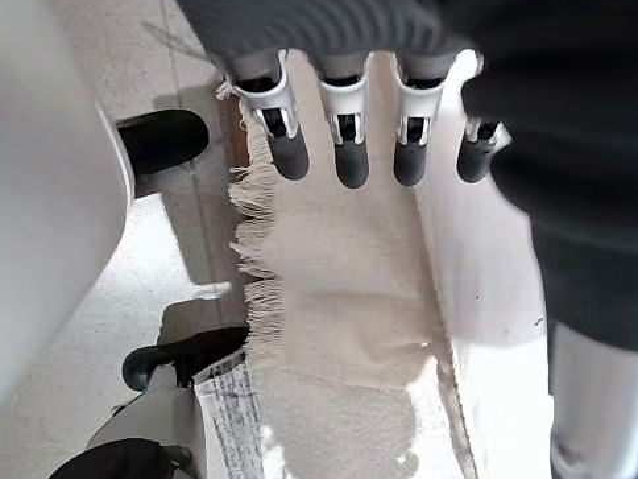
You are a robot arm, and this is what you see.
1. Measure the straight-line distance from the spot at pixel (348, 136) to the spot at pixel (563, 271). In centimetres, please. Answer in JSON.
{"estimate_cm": 12.7}
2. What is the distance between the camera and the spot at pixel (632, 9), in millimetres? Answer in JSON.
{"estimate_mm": 45}
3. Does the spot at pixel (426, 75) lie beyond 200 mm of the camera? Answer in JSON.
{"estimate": false}
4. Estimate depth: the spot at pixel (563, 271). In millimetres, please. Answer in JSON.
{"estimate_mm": 67}
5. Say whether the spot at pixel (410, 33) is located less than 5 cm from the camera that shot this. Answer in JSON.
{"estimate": false}
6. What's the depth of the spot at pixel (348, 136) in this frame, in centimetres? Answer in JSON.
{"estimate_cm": 18.0}
